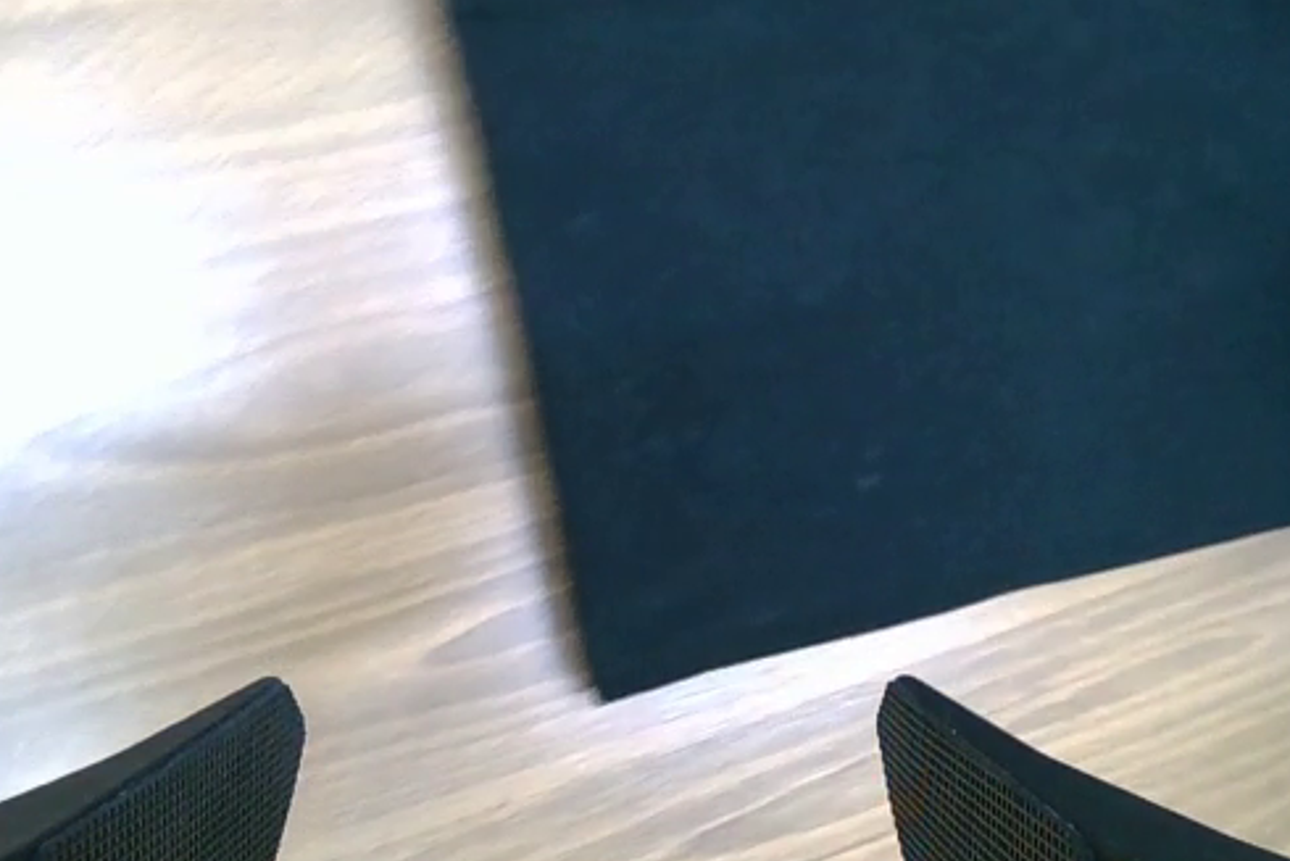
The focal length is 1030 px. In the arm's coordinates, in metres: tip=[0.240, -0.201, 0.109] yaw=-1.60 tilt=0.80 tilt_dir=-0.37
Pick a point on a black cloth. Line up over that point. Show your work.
Black cloth: at (938, 254)
Spot straight below the gripper: (458, 586)
Offset right in the image: about 0.132 m
Offset up in the image: about 0.084 m
Image right, in the arm's axes = (cos(yaw), sin(yaw)) = (cos(-1.60), sin(-1.60)) = (-0.029, -1.000)
Image up, in the arm's axes = (-sin(yaw), cos(yaw)) = (1.000, -0.029)
Move = offset right * image right + offset up * image up = 0.132 * (-0.029, -1.000) + 0.084 * (1.000, -0.029) = (0.080, -0.134) m
New position = tip + move = (0.240, -0.201) + (0.080, -0.134) = (0.320, -0.335) m
Distance to move = sqrt(0.080^2 + (-0.134)^2) = 0.156 m
Lined up before the move (within 0.02 m)? 0.156 >= 0.02, so no
